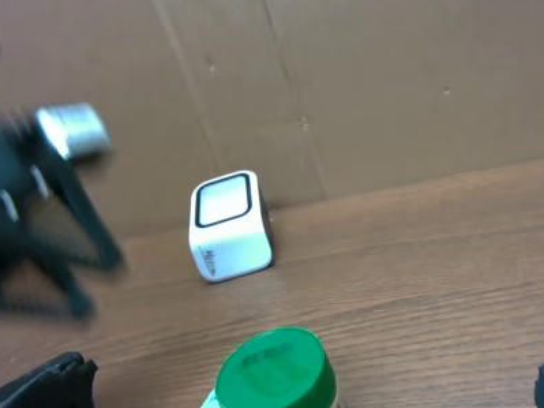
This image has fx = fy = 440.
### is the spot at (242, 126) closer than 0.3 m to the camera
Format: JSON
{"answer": false}

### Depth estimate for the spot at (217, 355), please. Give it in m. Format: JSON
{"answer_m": 0.414}

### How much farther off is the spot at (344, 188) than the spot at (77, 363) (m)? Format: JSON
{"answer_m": 0.551}

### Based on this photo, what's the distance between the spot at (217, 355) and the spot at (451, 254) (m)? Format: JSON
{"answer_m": 0.248}

